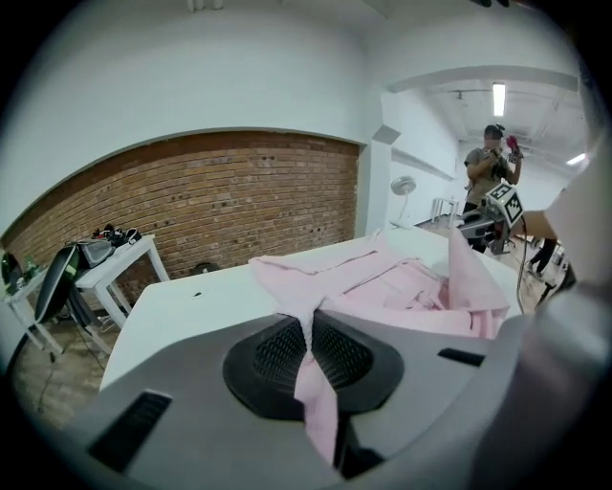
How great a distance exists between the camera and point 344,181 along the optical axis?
1591mm

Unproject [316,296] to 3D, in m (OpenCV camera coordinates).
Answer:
(0.018, 0.111, 0.283)

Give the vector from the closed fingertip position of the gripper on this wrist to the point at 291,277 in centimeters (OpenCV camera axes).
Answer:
(-4.6, 3.3, 23.5)

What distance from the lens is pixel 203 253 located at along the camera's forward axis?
44.07 inches

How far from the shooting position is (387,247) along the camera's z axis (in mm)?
465

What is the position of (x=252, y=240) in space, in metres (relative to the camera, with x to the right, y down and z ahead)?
(-0.509, -0.009, 1.317)

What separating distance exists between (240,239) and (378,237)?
1144mm

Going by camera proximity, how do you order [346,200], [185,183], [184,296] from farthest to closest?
[346,200]
[185,183]
[184,296]

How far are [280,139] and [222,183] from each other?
62.7 cm

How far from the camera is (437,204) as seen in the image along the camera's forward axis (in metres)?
3.360

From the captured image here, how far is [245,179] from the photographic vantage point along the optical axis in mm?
1100

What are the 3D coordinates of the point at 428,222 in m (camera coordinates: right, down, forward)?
(3.482, -0.548, 3.407)

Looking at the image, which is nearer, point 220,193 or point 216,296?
point 216,296

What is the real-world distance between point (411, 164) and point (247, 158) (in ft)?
9.072

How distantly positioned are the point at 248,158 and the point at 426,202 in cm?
399.8

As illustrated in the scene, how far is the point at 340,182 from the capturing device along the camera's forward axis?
1.569m

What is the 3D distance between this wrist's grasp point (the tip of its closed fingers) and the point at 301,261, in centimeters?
29.8

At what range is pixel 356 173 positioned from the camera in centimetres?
163.1

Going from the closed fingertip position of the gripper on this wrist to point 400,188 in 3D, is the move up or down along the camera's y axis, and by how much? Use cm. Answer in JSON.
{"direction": "up", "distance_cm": 35.2}

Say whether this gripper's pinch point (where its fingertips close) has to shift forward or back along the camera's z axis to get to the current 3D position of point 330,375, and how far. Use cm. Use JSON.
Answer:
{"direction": "back", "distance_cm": 3.3}

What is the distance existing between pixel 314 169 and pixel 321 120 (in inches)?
18.88

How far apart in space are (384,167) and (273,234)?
156.4cm

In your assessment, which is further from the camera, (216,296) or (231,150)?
(231,150)

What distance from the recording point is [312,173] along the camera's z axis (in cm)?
137.1

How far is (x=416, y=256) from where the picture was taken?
41.2 cm

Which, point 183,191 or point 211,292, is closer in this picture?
point 211,292

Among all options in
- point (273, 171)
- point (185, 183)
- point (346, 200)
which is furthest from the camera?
point (346, 200)
